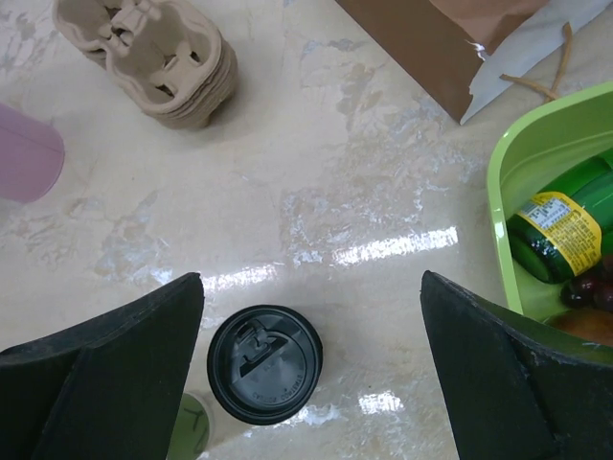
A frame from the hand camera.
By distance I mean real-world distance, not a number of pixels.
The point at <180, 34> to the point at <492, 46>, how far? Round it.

30 cm

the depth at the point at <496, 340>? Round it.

9 cm

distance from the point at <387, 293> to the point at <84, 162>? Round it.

39 cm

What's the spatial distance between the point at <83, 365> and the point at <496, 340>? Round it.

9 cm

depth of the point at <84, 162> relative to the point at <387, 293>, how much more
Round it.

10 cm

